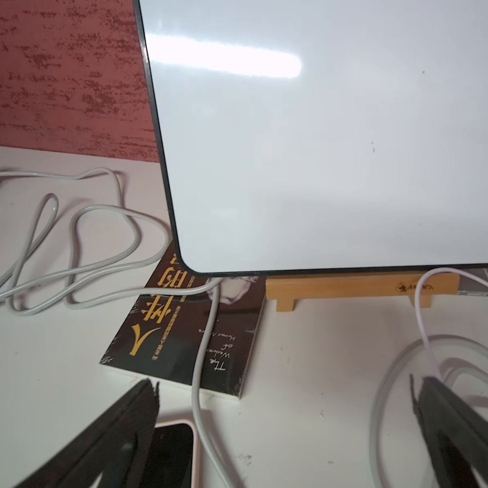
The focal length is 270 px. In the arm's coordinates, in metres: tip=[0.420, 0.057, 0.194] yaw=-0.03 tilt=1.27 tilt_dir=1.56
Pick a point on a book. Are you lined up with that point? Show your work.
Book: pixel (153, 348)
Where the gripper would land if lowered vertically: (294, 478)
Error right in the picture ~ -0.142 m
Error up in the picture ~ 0.094 m
Picture right, in the arm's axes = (cos(yaw), sin(yaw)) = (cos(-0.03), sin(-0.03)) = (1.000, -0.030)
Picture up, in the arm's axes = (-sin(yaw), cos(yaw)) = (0.030, 1.000)
Move = error right * picture right + error up * picture up = -0.142 * (1.000, -0.030) + 0.094 * (0.030, 1.000) = (-0.139, 0.098) m
Target = tip + move = (0.420, 0.057) + (-0.139, 0.098) = (0.281, 0.155) m
Length of the move = sqrt((-0.139)**2 + 0.098**2) = 0.170 m
Lined up (within 0.02 m)? 0.170 >= 0.02, so no
